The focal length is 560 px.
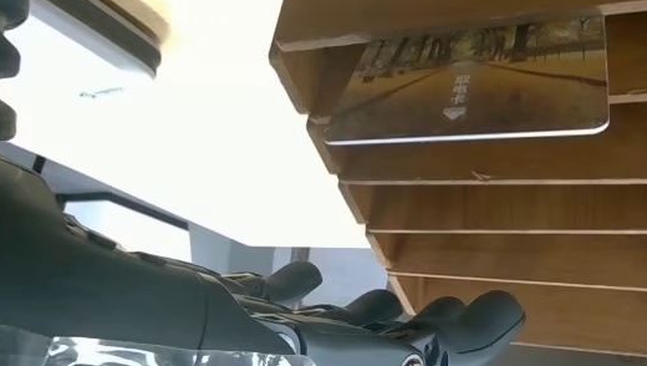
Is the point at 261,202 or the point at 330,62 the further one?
the point at 261,202

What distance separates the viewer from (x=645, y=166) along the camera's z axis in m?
0.146

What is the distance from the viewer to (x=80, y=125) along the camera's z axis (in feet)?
1.579

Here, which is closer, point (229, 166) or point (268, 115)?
point (268, 115)

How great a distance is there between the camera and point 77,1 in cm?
28.7

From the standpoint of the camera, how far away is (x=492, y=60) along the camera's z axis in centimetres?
12.0

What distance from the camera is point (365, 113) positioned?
0.122m

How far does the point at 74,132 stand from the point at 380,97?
0.440 m

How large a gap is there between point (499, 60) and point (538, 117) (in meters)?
0.023

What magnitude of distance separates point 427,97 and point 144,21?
242 millimetres

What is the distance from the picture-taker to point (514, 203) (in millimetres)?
186

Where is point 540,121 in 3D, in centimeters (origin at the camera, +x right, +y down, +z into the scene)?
(4.1, -1.2, 10.0)

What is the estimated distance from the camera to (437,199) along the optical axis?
20.0 centimetres

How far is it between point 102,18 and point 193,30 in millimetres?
45

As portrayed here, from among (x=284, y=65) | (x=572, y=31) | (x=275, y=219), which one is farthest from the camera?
(x=275, y=219)

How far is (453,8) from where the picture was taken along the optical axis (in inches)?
5.28

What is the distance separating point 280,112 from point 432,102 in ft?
0.919

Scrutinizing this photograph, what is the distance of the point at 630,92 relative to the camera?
0.428 feet

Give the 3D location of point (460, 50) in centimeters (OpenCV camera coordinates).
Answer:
(3.3, -3.1, 12.7)

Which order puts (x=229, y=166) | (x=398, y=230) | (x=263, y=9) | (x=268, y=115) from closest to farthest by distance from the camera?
(x=398, y=230) < (x=263, y=9) < (x=268, y=115) < (x=229, y=166)

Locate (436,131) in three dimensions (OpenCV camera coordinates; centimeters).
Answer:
(2.3, -1.0, 10.8)

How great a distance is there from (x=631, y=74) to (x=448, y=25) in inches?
1.92

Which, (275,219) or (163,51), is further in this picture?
(275,219)
